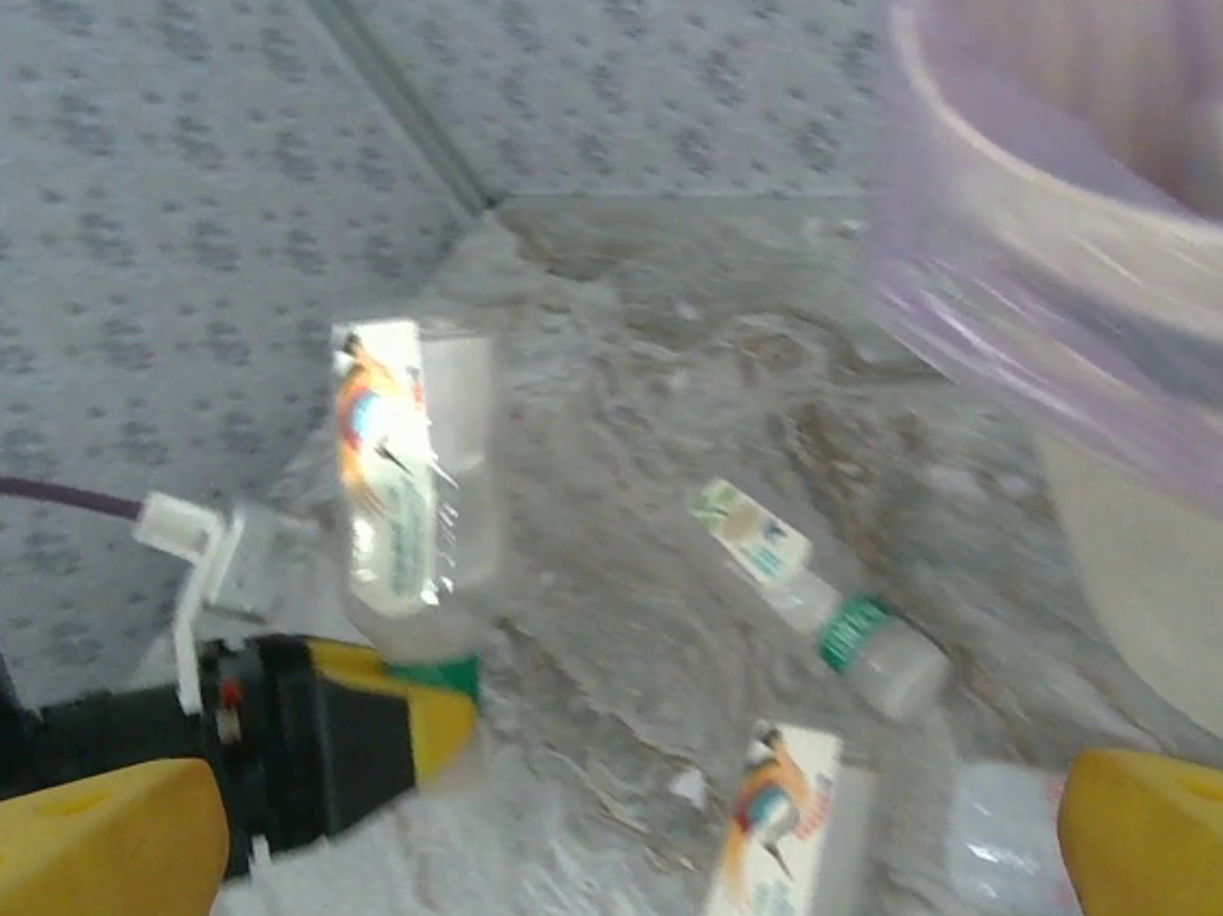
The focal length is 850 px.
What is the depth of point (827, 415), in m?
0.54
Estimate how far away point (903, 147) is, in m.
0.20
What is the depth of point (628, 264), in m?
0.73
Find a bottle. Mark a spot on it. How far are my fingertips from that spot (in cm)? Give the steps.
Where the fingertips would meet: pixel (644, 796), depth: about 9.3 cm
Bottle: pixel (890, 664), depth: about 38.3 cm
Ahead = object depth - fingertip depth = 38.3 - 9.3 = 29.0 cm
Right of the fingertips: about 11.4 cm
Down from the fingertips: about 5.0 cm
Straight-line distance = sqrt(ahead^2 + right^2 + down^2) = sqrt(29.0^2 + 11.4^2 + 5.0^2) = 31.6 cm
